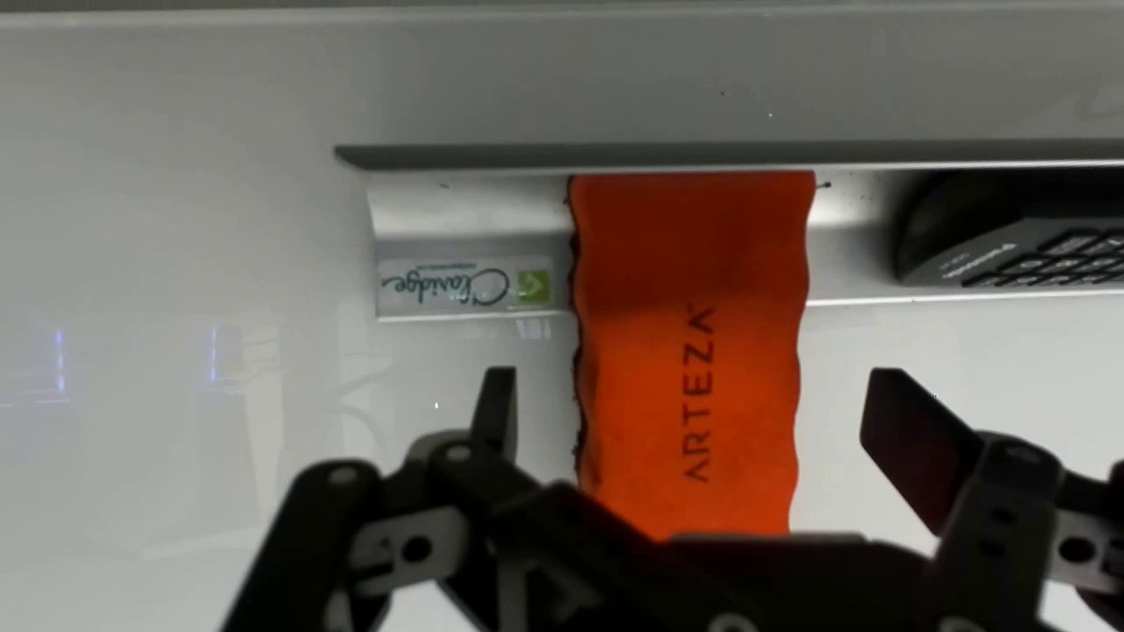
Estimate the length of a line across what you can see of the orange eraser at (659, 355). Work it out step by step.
True span ≈ 5.3 cm
Endpoints: (580, 357), (797, 353)
Apparent span = √((797 - 580)² + (357 - 353)²) = 217 px
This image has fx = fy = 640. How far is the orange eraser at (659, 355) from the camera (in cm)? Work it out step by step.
Distance = focal length · true span / apparent span = 640 · 5.3 / 217 = 15.6 cm
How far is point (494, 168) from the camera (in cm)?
13.3
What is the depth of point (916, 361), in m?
0.220
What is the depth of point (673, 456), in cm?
15.9
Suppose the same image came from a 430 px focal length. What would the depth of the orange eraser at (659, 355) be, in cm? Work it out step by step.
Distance = focal length · true span / apparent span = 430 · 5.3 / 217 = 10.5 cm
